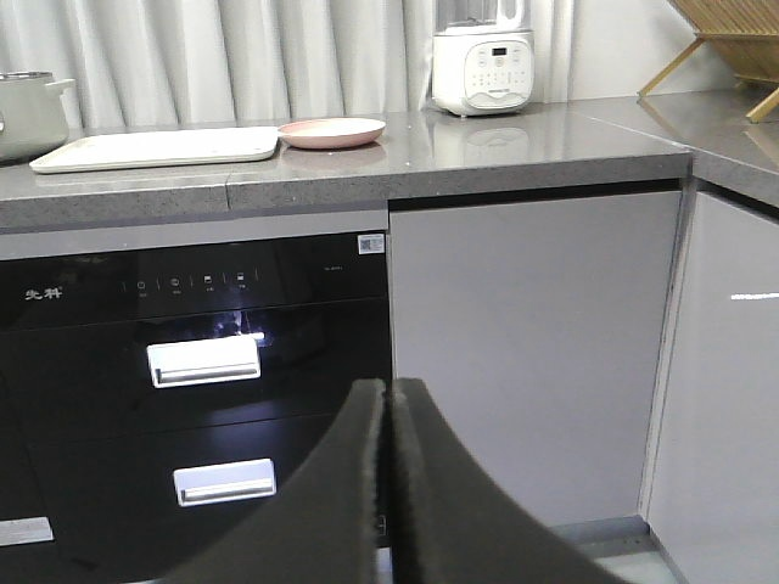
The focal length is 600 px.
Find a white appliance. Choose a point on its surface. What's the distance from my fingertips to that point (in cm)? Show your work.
Where the fingertips would meet: at (390, 423), depth ≈ 12.0 cm
White appliance: at (482, 45), depth ≈ 122.4 cm
Ahead = object depth − fingertip depth = 122.4 − 12.0 = 110.4 cm
Right of the fingertips ≈ 18.6 cm
Down from the fingertips ≈ -49.1 cm
Straight-line distance = √(ahead² + right² + down²) = √(110.4² + 18.6² + (-49.1)²) = 122.2 cm
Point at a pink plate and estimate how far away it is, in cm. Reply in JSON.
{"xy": [331, 133], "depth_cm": 107.8}
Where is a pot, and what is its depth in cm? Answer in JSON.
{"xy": [33, 127], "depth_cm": 102.0}
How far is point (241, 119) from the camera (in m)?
1.440
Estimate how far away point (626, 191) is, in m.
0.934
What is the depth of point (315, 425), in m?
1.051
